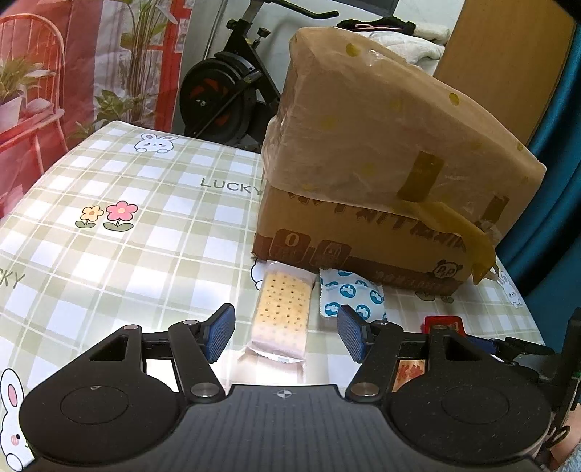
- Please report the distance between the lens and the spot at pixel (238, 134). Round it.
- 124 cm
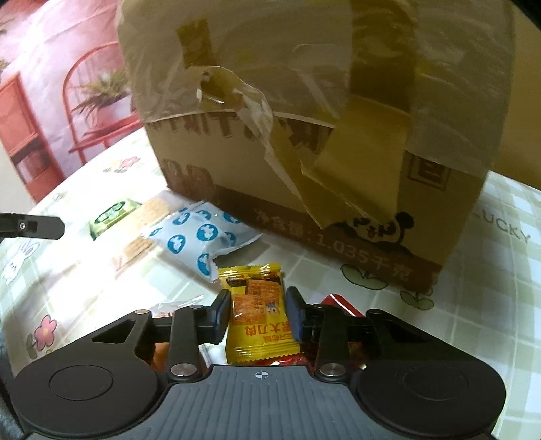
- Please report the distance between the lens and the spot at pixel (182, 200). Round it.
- 25 cm
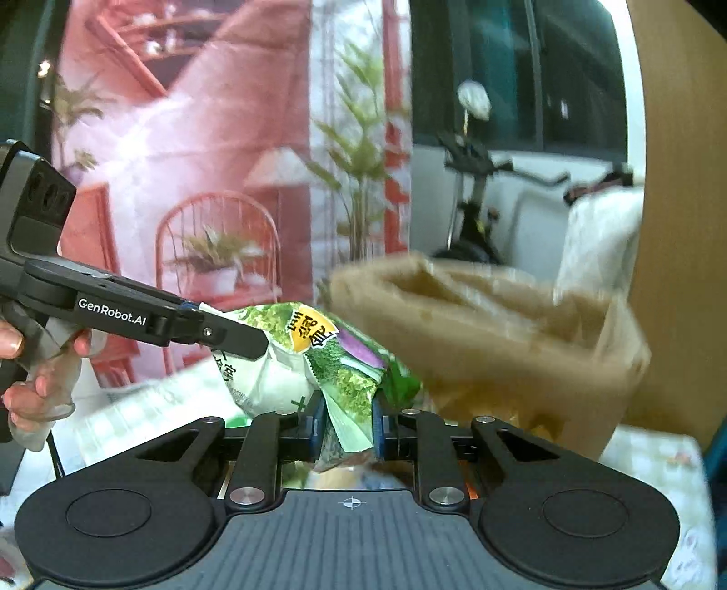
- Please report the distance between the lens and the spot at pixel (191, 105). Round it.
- 80 cm
